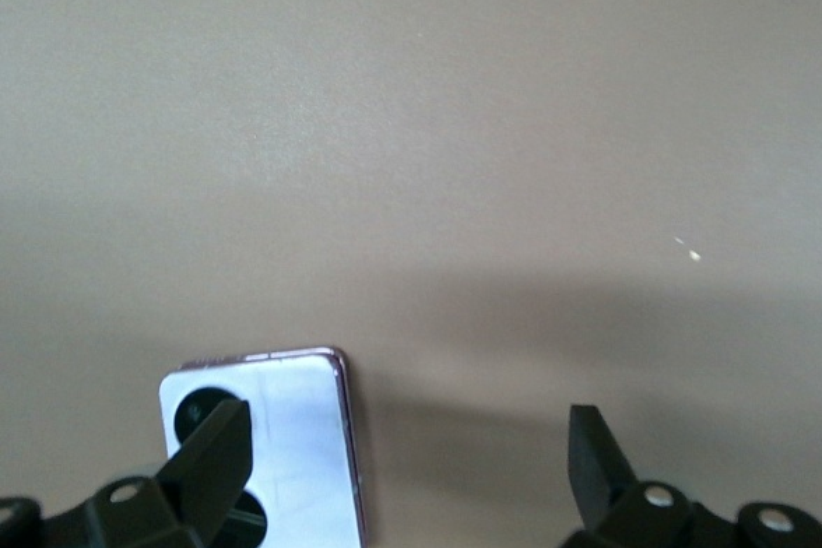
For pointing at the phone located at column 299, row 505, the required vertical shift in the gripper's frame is down.
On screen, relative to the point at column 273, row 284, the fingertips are lower.
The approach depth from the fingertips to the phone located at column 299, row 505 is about 4.8 centimetres.
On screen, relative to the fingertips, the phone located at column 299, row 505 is lower.
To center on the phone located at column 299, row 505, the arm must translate left.
